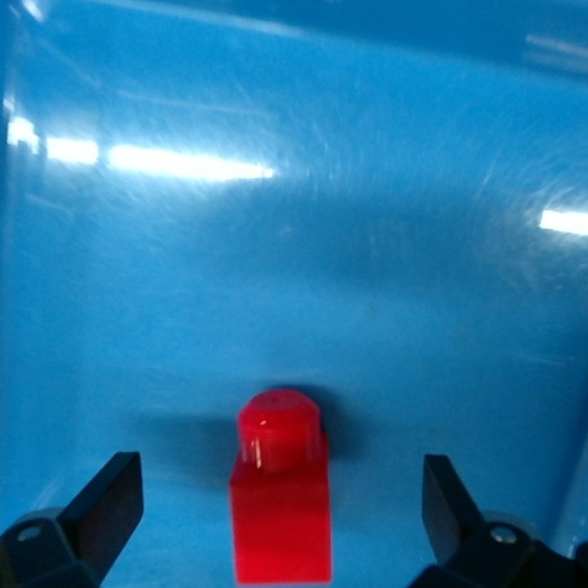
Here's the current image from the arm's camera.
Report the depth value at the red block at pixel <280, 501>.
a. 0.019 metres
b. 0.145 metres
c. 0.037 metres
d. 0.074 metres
b. 0.145 metres
